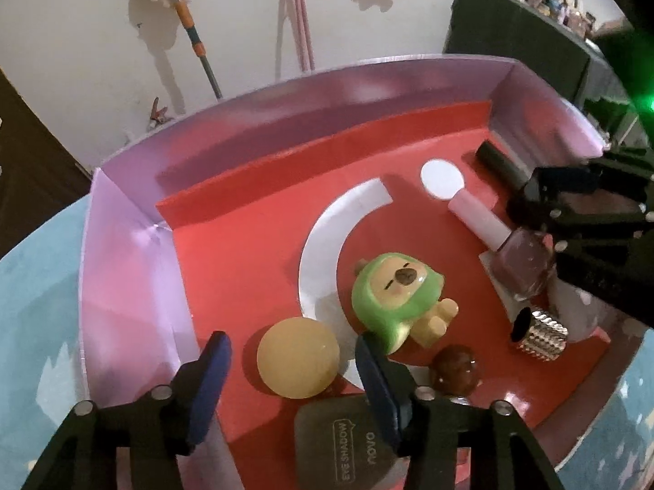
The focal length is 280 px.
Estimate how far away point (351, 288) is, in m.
0.146
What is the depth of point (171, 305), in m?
0.151
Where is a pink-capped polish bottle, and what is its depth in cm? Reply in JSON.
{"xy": [497, 236], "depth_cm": 12.6}
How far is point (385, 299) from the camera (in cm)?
10.8
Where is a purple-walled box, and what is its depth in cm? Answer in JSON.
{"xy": [127, 268], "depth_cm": 12.5}
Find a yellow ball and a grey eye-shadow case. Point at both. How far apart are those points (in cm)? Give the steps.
Yellow ball: at (298, 356), depth ≈ 12.1 cm
Grey eye-shadow case: at (345, 446), depth ≈ 9.8 cm
Offset across the image ≈ 4.0 cm
Depth offset = 12.1 - 9.8 = 2.3 cm
Distance = sqrt(offset across the image^2 + depth offset^2) = sqrt(4.0^2 + 2.3^2) = 4.6 cm
